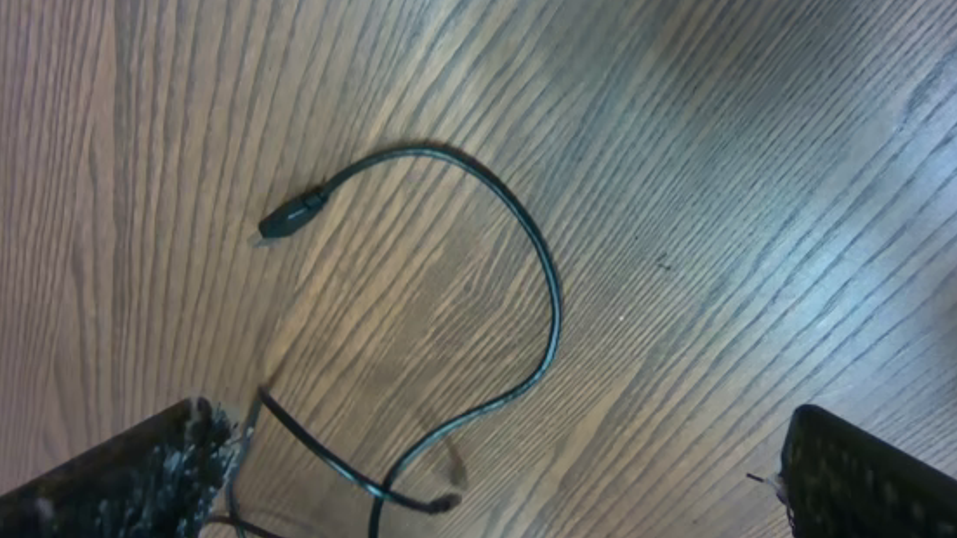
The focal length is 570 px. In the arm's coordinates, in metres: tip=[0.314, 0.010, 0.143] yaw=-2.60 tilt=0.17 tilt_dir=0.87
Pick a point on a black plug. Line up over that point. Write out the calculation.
Black plug: pixel (296, 212)
Going straight down, the gripper lands at: (575, 136)
Offset right in the picture ≈ -0.131 m
Offset up in the picture ≈ -0.046 m
Picture right, in the arm's axes = (cos(yaw), sin(yaw)) = (cos(-2.60), sin(-2.60)) = (-0.857, -0.516)
Picture up, in the arm's axes = (-sin(yaw), cos(yaw)) = (0.516, -0.857)
Move = offset right × picture right + offset up × picture up = -0.131 × (-0.857, -0.516) + (-0.046) × (0.516, -0.857) = (0.089, 0.107) m
New position = tip + move = (0.314, 0.010) + (0.089, 0.107) = (0.403, 0.117) m
Distance to move = √(0.089² + 0.107²) = 0.139 m
Lined up already (within 0.02 m)? 0.139 ≥ 0.02, so no
